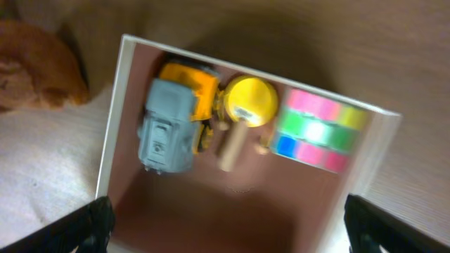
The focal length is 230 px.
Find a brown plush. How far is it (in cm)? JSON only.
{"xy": [43, 83], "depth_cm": 23.0}
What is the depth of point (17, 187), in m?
0.339
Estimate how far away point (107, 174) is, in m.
0.202
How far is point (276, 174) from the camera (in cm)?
25.3
